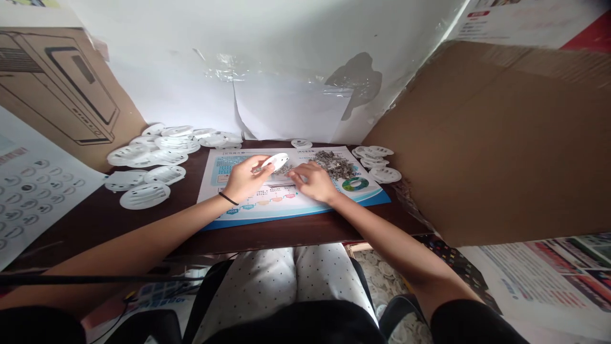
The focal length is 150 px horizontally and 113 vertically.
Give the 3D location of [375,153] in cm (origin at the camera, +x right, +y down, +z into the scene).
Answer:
(19.9, -7.2, 43.2)

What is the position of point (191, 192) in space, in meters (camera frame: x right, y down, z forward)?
(-0.232, 0.054, 0.311)

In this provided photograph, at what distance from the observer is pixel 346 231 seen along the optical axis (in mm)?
306

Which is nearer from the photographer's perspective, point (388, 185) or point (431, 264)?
point (431, 264)

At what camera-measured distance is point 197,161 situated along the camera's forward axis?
386mm

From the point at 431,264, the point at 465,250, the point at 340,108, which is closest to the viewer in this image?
the point at 431,264

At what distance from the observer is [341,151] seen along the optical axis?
51.0cm

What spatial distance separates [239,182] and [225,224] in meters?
0.101

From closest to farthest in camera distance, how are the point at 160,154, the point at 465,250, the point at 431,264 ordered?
1. the point at 431,264
2. the point at 465,250
3. the point at 160,154

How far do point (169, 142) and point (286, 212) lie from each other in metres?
0.372

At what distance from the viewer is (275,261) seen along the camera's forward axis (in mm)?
391

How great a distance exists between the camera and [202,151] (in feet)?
1.379

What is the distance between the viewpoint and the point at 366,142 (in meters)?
0.542

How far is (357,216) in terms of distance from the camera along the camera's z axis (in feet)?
0.895

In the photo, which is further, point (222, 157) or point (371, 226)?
point (222, 157)

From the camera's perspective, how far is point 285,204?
322mm

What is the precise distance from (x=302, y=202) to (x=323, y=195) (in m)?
0.066

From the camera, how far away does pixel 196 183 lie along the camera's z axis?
1.078 ft

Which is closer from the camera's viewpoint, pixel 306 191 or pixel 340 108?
pixel 306 191

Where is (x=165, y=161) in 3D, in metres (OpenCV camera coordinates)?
(-0.316, -0.035, 0.344)

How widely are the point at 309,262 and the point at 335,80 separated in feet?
2.048

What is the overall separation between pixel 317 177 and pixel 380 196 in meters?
0.200

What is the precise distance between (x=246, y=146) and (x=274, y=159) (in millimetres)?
232
